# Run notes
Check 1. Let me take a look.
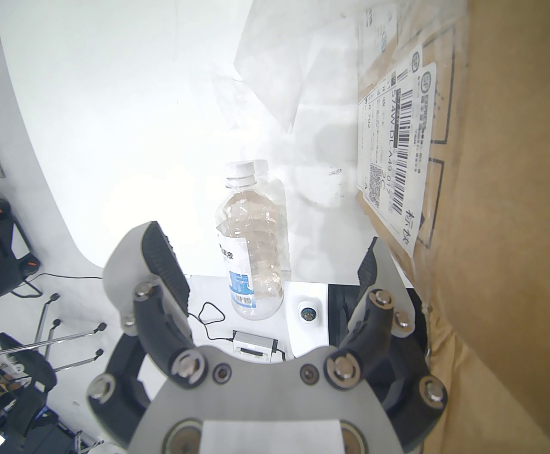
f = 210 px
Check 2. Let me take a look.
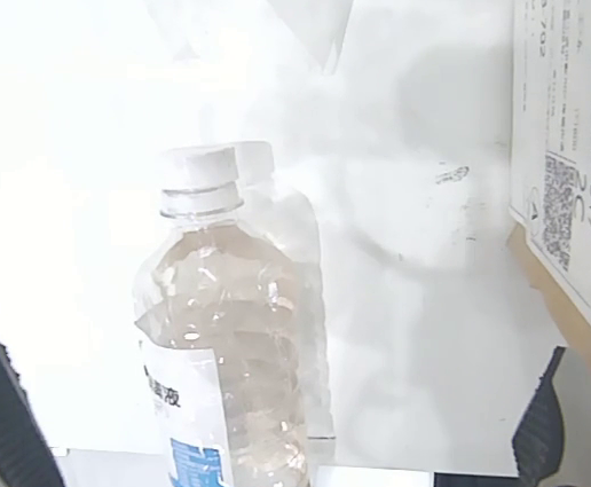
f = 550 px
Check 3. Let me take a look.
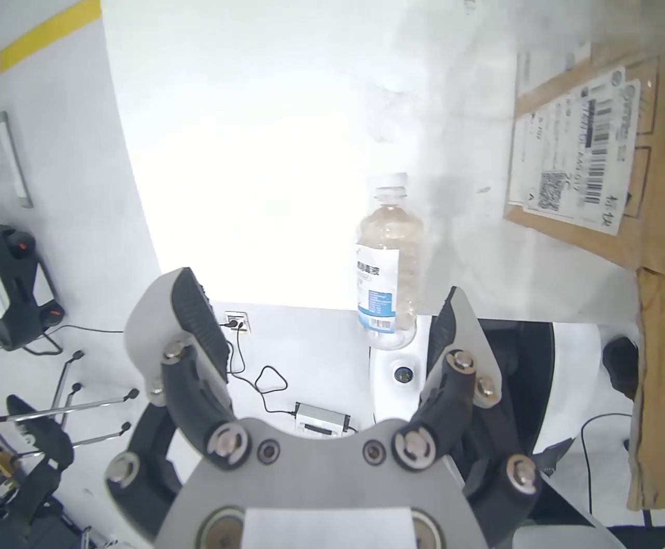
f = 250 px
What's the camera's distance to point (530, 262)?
Roughly 26.3 centimeters
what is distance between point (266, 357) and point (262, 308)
Roughly 26.1 centimeters
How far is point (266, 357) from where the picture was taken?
Roughly 118.2 centimeters
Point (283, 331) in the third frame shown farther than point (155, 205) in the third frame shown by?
Roughly 77.6 centimeters
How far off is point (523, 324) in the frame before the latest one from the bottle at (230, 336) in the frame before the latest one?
Roughly 12.8 centimeters
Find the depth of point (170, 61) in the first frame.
Roughly 20.4 centimeters
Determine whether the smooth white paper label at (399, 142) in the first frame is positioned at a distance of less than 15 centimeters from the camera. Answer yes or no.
Yes
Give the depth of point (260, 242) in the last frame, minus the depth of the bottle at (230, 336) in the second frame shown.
11.7 centimeters
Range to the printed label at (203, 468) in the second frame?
Roughly 20.8 centimeters
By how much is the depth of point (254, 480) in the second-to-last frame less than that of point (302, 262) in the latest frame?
10.7 centimeters
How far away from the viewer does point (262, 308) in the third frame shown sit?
Roughly 109.8 centimeters
